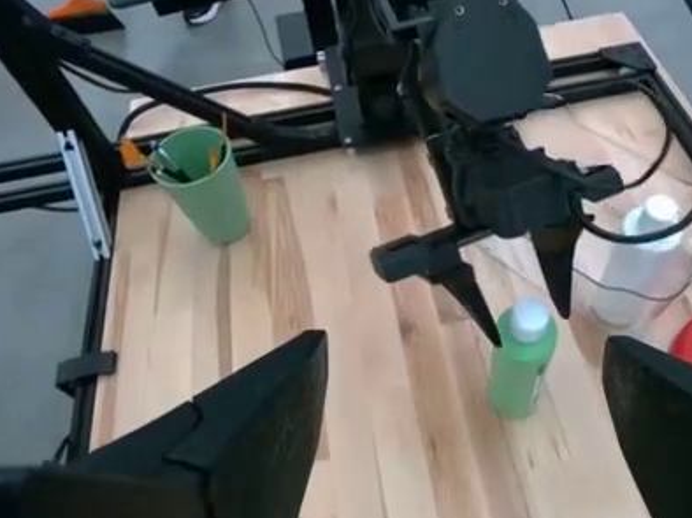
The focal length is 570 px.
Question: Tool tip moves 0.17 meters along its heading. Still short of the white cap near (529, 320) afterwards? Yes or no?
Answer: Yes

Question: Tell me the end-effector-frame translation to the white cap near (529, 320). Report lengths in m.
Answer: Right: 0.072 meters, down: 0.133 meters and forward: 0.279 meters

